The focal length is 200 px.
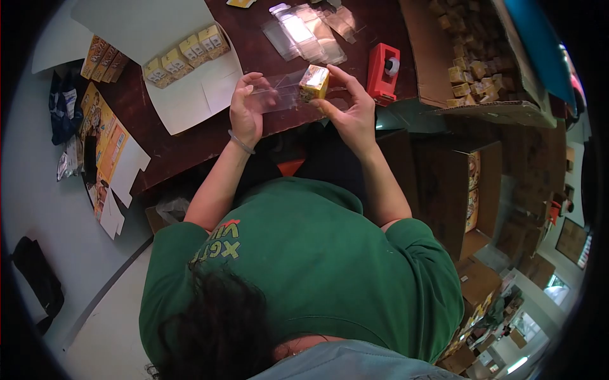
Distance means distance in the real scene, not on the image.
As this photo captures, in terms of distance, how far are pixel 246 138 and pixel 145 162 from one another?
1.109 ft

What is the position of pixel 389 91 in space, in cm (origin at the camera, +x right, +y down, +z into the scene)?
(20.6, -21.7, 37.7)

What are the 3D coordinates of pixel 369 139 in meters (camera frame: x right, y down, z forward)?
(0.109, -0.072, 0.285)

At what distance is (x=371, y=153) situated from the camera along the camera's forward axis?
298 mm

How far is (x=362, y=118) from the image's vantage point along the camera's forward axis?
267mm

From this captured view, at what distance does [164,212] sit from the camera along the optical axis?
631mm

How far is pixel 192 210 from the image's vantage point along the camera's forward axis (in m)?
0.35

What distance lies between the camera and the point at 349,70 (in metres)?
0.41

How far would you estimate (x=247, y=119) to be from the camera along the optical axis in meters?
0.30

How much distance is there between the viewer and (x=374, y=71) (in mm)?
376

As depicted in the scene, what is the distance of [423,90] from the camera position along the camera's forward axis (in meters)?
0.41

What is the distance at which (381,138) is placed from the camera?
0.64m

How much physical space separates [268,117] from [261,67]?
0.13 metres

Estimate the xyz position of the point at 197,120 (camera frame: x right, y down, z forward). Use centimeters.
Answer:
(-23.3, -15.0, 38.4)
